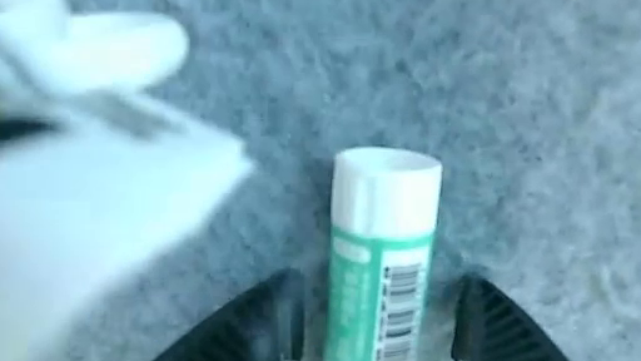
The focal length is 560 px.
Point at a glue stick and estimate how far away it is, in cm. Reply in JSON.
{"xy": [384, 280], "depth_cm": 10.2}
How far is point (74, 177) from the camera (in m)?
0.11
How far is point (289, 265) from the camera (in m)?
0.12
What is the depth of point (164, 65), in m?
0.11
